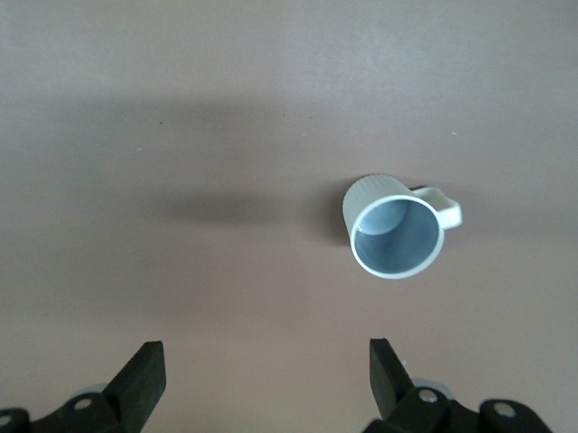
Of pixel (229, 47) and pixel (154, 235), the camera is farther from pixel (154, 235).
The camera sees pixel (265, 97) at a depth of 36.7 cm.
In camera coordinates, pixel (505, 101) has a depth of 36.1 cm.
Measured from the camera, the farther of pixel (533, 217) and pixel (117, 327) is pixel (117, 327).
